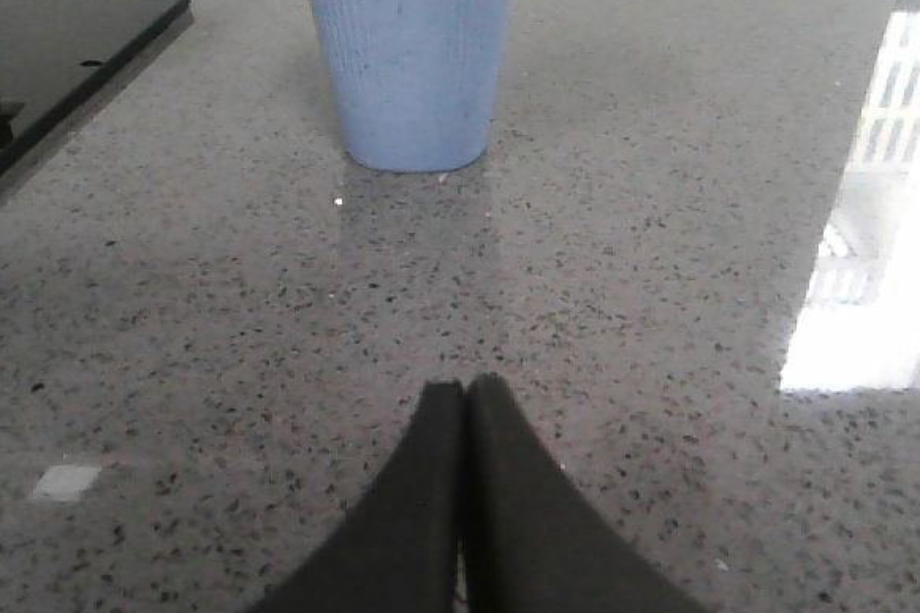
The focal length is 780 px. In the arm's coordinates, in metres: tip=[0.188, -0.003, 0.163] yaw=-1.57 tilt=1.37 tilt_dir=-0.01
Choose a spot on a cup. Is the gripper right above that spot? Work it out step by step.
Cup: at (402, 15)
Where the gripper would land: below the picture
Offset right in the picture ~ -0.023 m
Offset up in the picture ~ 0.163 m
Picture right, in the arm's axes = (cos(yaw), sin(yaw)) = (cos(-1.57), sin(-1.57)) = (0.001, -1.000)
Picture up, in the arm's axes = (-sin(yaw), cos(yaw)) = (1.000, 0.001)
Move = offset right * picture right + offset up * picture up = -0.023 * (0.001, -1.000) + 0.163 * (1.000, 0.001) = (0.163, 0.023) m
Goal = tip + move = (0.188, -0.003) + (0.163, 0.023) = (0.351, 0.020) m
Distance to move = sqrt(0.163**2 + 0.023**2) = 0.165 m
Lined up (within 0.02 m)? 0.165 >= 0.02, so no
